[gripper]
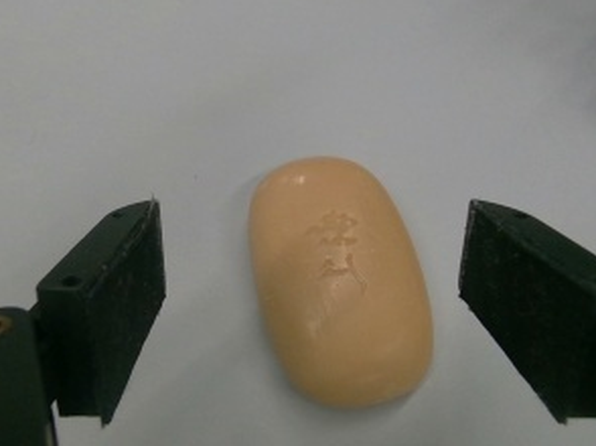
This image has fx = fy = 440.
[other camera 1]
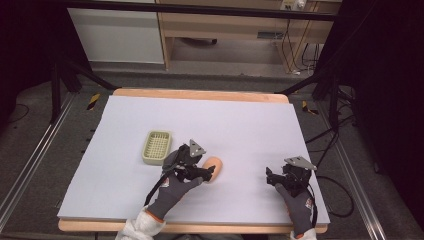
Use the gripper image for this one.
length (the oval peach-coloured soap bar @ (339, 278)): 9 cm
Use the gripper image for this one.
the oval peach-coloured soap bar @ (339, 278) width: 6 cm
